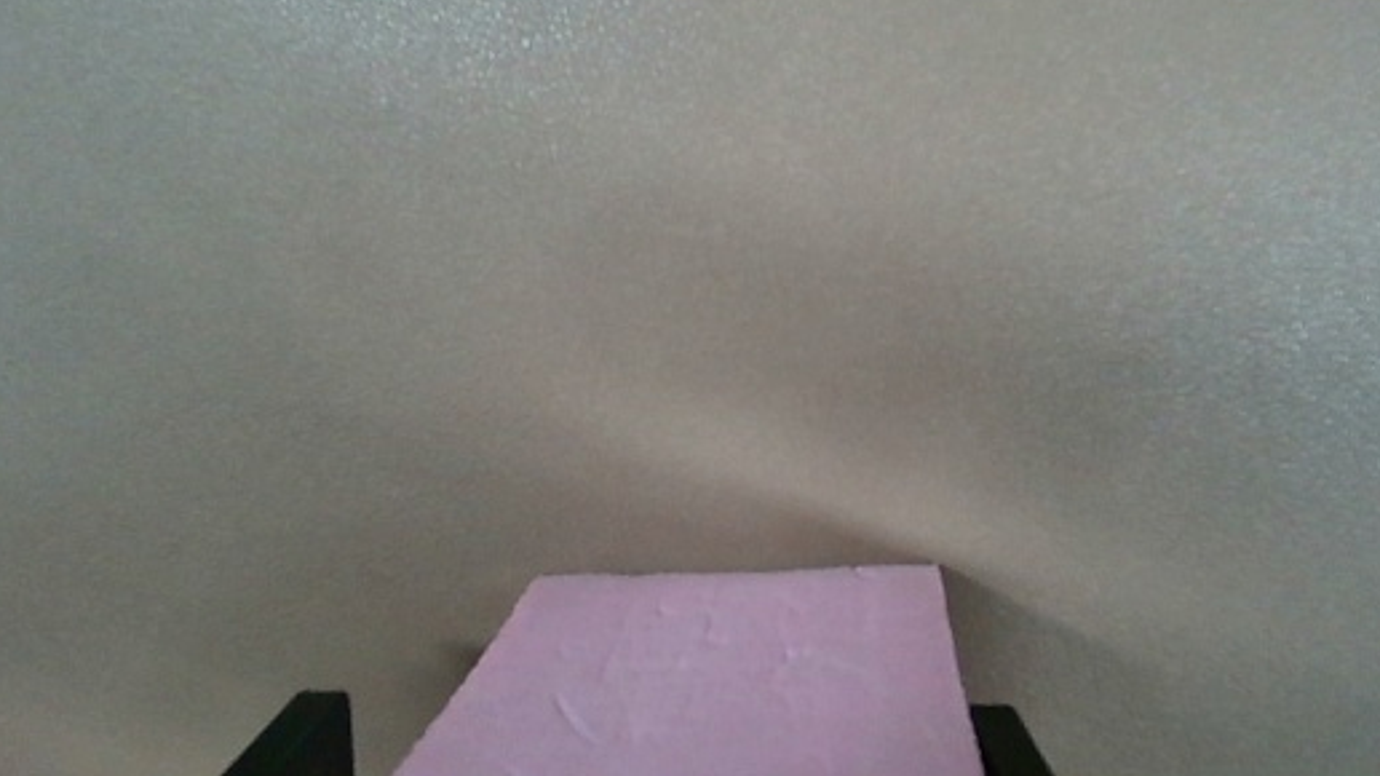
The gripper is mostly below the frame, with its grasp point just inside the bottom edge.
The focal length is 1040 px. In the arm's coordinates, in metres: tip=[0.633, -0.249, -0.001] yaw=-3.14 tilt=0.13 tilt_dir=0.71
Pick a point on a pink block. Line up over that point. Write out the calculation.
Pink block: pixel (702, 713)
Where the gripper would land: (662, 736)
Error right in the image ≈ 0.013 m
Error up in the image ≈ 0.030 m
Image right, in the arm's axes = (cos(yaw), sin(yaw)) = (cos(-3.14), sin(-3.14)) = (-1.000, -0.002)
Image up, in the arm's axes = (-sin(yaw), cos(yaw)) = (0.002, -1.000)
Move = error right × image right + error up × image up = 0.013 × (-1.000, -0.002) + 0.030 × (0.002, -1.000) = (-0.013, -0.030) m
New position = tip + move = (0.633, -0.249) + (-0.013, -0.030) = (0.620, -0.279) m
Length of the move = √((-0.013)² + (-0.030)²) = 0.033 m
Already lined up (within 0.02 m)? 0.033 ≥ 0.02, so no
